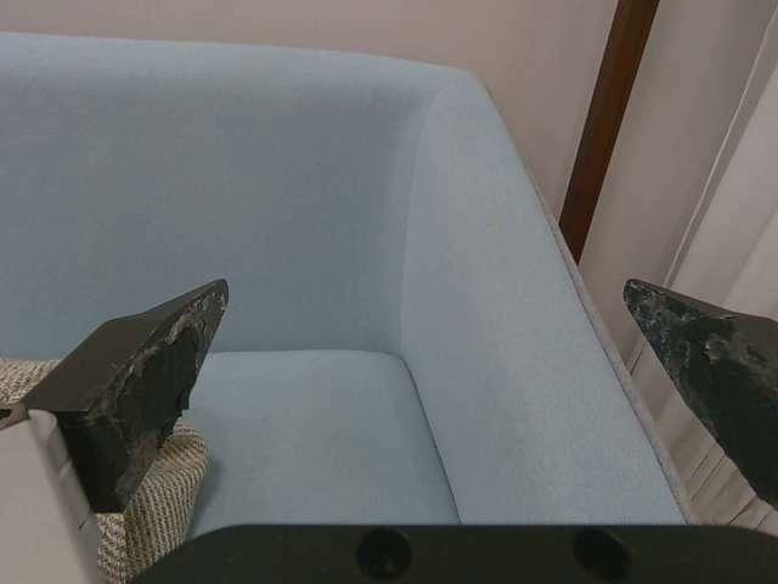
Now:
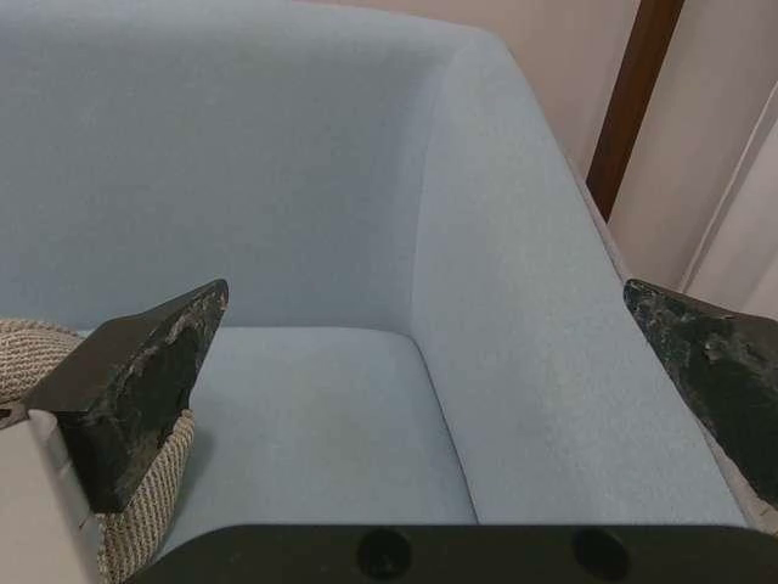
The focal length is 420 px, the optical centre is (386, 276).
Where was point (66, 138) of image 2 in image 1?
[70, 179]
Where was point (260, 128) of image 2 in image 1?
[254, 165]
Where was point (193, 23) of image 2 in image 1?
[190, 72]
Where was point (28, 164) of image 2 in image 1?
[35, 204]
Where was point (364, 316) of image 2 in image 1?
[356, 337]
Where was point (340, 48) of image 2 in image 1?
[329, 91]
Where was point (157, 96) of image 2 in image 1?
[156, 139]
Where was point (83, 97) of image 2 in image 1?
[86, 142]
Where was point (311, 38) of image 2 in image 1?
[301, 82]
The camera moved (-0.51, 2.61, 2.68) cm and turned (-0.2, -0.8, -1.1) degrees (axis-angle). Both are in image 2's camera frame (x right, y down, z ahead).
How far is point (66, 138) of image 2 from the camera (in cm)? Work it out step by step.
Match in image 1: (70, 179)
Lens distortion: small
Without the rotation = (70, 179) rotated by (0.2, 0.8, 1.1) degrees = (81, 173)
Parallax in y = 173 − 138 = 35 px
Pixels from centre = 173 − 276 = -103 px
Depth = (focal length × move down − pixels from centre × move ahead) ÷ parallax = (420 × 2.61 − (-103) × 2.68) ÷ 35 = (1096.2 − (-276.04)) ÷ 35 = 1372.24 ÷ 35 = 39.2 cm
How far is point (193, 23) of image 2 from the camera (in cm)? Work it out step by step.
Match in image 1: (190, 72)
Lens distortion: small
Without the rotation = (190, 72) rotated by (0.2, 0.8, 1.1) degrees = (201, 68)
Parallax in y = 68 − 23 = 45 px
Pixels from centre = 68 − 276 = -208 px
Depth = (focal length × move down − pixels from centre × move ahead) ÷ parallax = (420 × 2.61 − (-208) × 2.68) ÷ 45 = (1096.2 − (-557.44)) ÷ 45 = 1653.64 ÷ 45 = 36.7 cm
